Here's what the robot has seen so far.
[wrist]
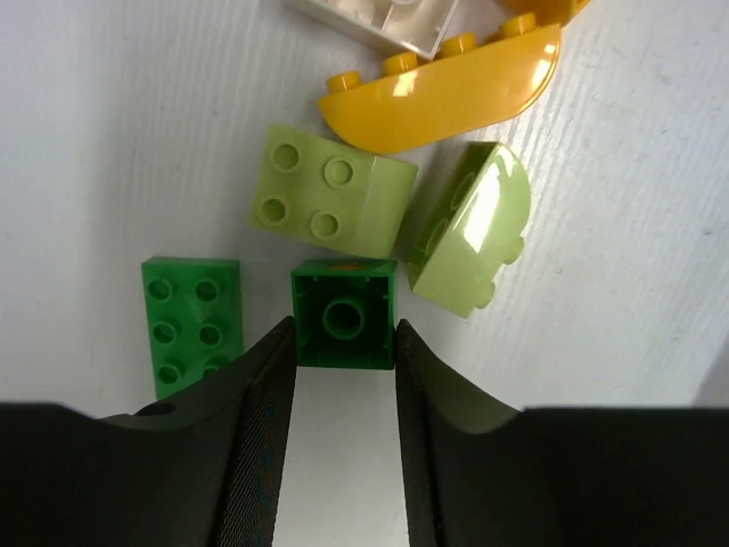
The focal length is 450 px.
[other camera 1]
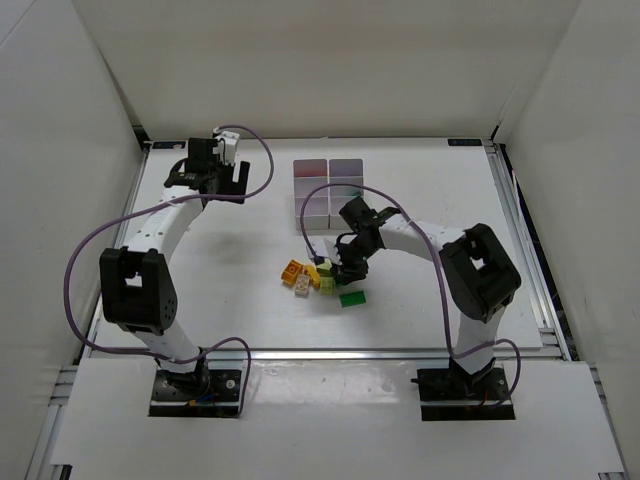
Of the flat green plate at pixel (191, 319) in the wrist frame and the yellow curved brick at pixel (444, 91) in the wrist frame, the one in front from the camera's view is the yellow curved brick.
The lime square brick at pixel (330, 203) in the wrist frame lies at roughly 13.7 centimetres from the camera.
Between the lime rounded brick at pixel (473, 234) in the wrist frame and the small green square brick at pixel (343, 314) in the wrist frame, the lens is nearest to the lime rounded brick.
